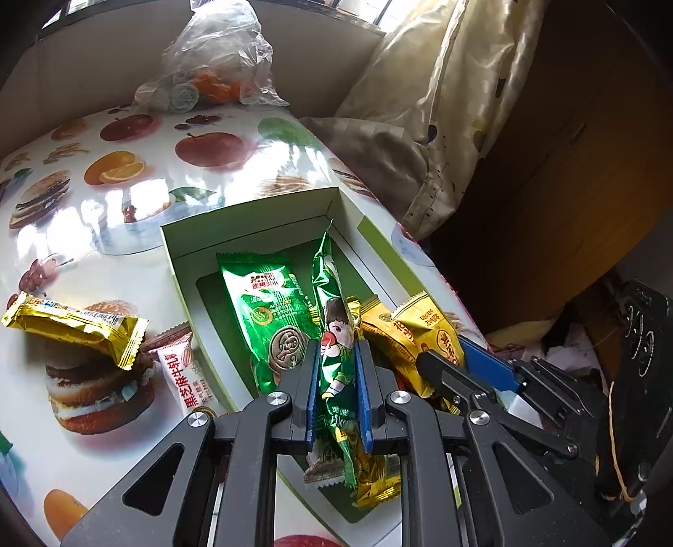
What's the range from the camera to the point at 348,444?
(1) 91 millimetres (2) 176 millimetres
(1)

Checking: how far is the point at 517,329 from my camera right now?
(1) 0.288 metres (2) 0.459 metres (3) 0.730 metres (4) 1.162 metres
(3)

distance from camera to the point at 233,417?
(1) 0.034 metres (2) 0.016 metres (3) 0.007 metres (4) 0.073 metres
(4)

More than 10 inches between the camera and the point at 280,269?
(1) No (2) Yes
(1)

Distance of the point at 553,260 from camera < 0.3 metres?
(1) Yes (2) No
(2)

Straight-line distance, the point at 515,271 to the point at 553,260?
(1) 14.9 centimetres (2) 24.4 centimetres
(1)

